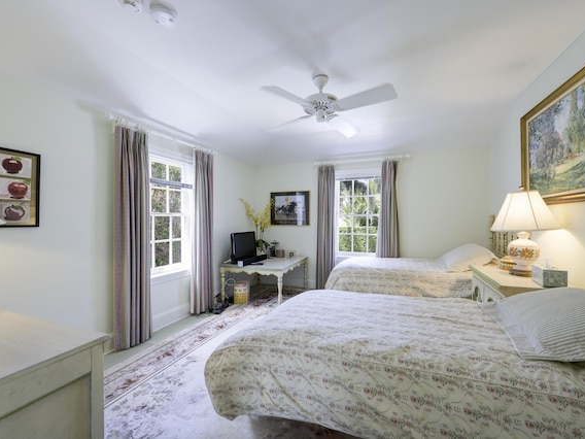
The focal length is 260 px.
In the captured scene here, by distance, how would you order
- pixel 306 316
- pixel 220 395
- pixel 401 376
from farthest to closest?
pixel 306 316 > pixel 220 395 > pixel 401 376

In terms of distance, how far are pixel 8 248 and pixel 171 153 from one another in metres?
1.73

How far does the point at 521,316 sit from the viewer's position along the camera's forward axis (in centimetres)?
126

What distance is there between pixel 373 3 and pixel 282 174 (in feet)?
11.2

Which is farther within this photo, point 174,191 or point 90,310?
point 174,191

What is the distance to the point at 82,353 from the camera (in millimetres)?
984

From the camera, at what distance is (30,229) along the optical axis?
6.30 feet

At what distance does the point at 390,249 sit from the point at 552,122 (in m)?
2.46

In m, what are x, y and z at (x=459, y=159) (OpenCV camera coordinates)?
(2.51, -0.90, 3.88)

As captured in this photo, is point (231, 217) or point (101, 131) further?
point (231, 217)

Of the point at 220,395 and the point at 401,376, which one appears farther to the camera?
the point at 220,395

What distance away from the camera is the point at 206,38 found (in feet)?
5.98

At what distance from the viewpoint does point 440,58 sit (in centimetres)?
202

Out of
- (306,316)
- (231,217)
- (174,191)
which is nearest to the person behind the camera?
(306,316)

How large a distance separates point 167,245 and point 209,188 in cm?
95

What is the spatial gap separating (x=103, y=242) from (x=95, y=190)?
0.48 m

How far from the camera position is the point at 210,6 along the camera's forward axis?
1551 mm

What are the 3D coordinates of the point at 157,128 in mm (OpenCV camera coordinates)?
(-1498, -1008, 2889)

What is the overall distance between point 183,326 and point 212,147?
2.39m

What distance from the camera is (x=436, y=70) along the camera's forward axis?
2192mm

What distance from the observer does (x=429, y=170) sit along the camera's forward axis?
4.02 m

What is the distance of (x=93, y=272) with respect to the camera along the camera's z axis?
2.32m

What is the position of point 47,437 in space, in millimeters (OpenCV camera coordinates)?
(-842, 750, 902)
